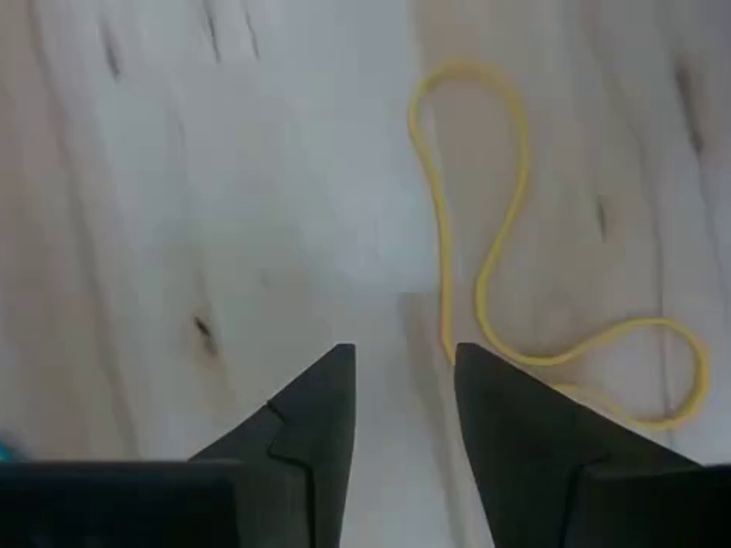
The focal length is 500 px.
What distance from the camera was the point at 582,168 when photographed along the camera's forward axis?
0.477ft

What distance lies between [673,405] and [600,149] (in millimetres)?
80

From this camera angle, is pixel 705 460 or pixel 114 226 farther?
pixel 705 460

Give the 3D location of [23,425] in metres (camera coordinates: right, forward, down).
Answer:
(-0.086, 0.122, 0.038)

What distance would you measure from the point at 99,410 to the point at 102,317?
24mm

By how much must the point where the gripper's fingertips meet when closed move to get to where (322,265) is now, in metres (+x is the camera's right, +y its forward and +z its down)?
(-0.021, 0.024, -0.022)

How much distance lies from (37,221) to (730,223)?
198 millimetres

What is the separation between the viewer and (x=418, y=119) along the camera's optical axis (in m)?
0.138

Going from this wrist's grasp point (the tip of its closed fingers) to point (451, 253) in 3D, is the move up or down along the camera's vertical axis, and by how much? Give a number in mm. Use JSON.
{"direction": "up", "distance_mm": 25}

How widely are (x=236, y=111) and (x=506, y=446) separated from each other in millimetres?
104

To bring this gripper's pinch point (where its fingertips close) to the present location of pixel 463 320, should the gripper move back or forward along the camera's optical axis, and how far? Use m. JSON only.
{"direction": "forward", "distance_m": 0.030}

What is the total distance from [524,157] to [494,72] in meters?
0.026

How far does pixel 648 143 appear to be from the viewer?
5.85 inches

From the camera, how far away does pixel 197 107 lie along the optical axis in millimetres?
129

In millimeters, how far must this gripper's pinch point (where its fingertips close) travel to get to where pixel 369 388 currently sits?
30

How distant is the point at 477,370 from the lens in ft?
0.298

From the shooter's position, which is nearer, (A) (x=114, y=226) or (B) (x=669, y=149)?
(A) (x=114, y=226)

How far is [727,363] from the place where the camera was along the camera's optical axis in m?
0.152

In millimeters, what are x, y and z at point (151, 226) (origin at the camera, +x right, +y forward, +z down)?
(-55, 127, -12)

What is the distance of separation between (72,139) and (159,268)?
0.039 meters

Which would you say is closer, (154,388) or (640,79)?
(154,388)

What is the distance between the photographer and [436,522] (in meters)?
0.138

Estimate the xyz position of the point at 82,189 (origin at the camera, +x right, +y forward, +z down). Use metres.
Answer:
(-0.072, 0.124, -0.021)

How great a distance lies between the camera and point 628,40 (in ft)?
0.485

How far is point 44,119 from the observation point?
4.85 inches
